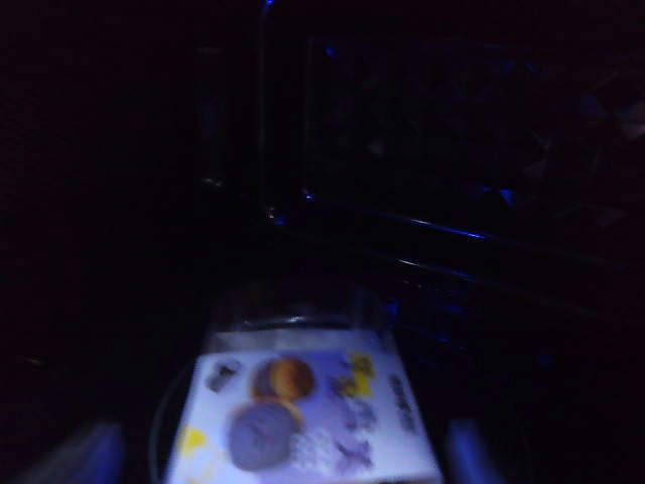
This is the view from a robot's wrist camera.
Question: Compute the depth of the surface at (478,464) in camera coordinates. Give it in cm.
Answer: 8.3 cm

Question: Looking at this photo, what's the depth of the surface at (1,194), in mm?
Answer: 175 mm

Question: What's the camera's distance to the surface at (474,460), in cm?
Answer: 8.5 cm

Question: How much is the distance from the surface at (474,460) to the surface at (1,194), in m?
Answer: 0.185 m

